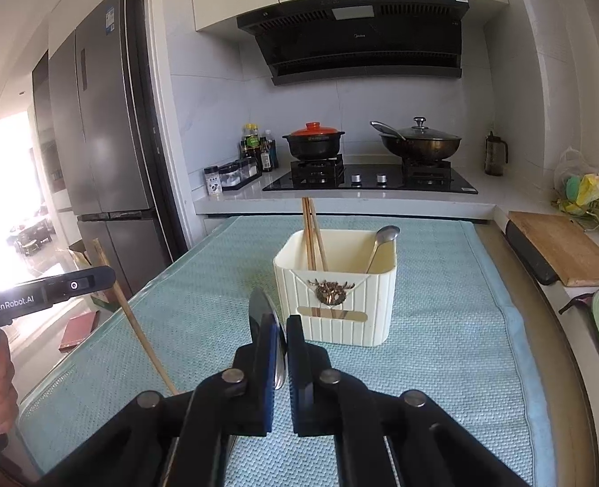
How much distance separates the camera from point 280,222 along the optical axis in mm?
819

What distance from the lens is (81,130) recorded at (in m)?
0.93

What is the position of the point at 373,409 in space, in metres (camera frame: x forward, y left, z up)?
(0.063, -0.021, -0.045)

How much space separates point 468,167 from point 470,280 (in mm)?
905

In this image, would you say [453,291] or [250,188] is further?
[250,188]

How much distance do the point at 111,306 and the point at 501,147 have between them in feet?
8.11

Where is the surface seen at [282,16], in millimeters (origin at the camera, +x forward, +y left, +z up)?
(753, 44, 839)

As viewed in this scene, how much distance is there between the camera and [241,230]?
0.80 metres

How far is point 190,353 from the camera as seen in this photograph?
1.244ft

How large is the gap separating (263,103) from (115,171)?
2.619 ft

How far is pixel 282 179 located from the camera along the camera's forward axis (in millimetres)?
1083

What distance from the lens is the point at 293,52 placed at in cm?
98.0

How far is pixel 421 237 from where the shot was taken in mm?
642

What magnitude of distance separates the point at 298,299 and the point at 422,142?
2.393 ft

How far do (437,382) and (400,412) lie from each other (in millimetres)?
299

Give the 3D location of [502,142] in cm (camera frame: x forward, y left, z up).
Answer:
(86.5, -86.9, 42.6)

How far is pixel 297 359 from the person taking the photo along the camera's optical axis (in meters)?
0.09

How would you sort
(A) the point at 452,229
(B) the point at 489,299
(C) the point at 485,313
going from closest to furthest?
(C) the point at 485,313, (B) the point at 489,299, (A) the point at 452,229

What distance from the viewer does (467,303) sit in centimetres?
41.0

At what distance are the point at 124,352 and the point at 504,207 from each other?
0.97m

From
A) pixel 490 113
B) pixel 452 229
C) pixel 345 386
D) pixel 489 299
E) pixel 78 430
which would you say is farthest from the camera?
pixel 490 113

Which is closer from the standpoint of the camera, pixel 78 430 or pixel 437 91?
pixel 78 430
